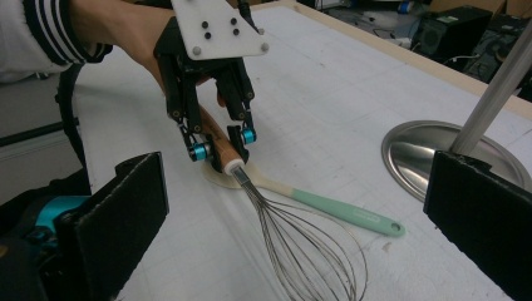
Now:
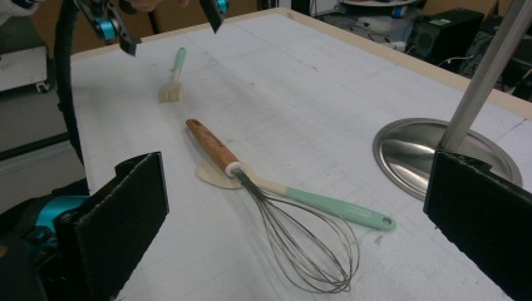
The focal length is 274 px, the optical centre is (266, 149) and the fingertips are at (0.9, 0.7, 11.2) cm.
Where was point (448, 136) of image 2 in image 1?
[460, 140]
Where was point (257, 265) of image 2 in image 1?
[264, 269]
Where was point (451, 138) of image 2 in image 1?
[463, 143]
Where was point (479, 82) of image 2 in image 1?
[498, 87]
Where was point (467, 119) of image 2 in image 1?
[481, 125]
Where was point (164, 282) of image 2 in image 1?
[168, 284]
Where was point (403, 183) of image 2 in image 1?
[412, 188]
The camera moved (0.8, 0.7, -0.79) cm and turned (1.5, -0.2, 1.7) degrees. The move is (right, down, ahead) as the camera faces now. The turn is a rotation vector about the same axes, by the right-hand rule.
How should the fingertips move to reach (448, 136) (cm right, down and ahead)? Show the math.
Match in image 1: (460, 140)
Lens distortion: small
Without the rotation = (460, 140) rotated by (-1.5, 0.2, -1.7) degrees = (461, 141)
Disparity in x = 461 − 448 = 13 px
Pixels from centre = 461 − 266 = 195 px
Depth = (focal length × move right − pixels from centre × move ahead) ÷ disparity = (274 × 0.8 − 195 × (-0.79)) ÷ 13 = (219.2 − (-154.05)) ÷ 13 = 373.25 ÷ 13 = 28.7 cm
Right of the camera ≈ 19.3 cm
Down from the camera ≈ -1.5 cm
From the fingertips = (right, down, depth) − fingertips = (19.3, -1.5, 28.7) − (0.9, 0.7, 11.2) = (18.4, -2.2, 17.5) cm
Between the fingers? no
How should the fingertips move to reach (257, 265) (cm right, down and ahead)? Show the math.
Match in image 1: (264, 269)
Lens distortion: small
Without the rotation = (264, 269) rotated by (-1.5, 0.2, -1.7) degrees = (269, 278)
Disparity in y = 278 − 265 = 13 px
Pixels from centre = 278 − 149 = 129 px
Depth = (focal length × move down − pixels from centre × move ahead) ÷ disparity = (274 × 0.7 − 129 × (-0.79)) ÷ 13 = (191.8 − (-101.91)) ÷ 13 = 293.71 ÷ 13 = 22.6 cm
Right of the camera = (x − centre x) × depth ÷ focal length = (257 − 266) × 22.6 ÷ 274 = -0.7 cm
Down from the camera = (y − centre y) × depth ÷ focal length = (265 − 149) × 22.6 ÷ 274 = 9.6 cm
From the fingertips = (right, down, depth) − fingertips = (-0.7, 9.6, 22.6) − (0.9, 0.7, 11.2) = (-1.6, 8.9, 11.4) cm
Between the fingers? no
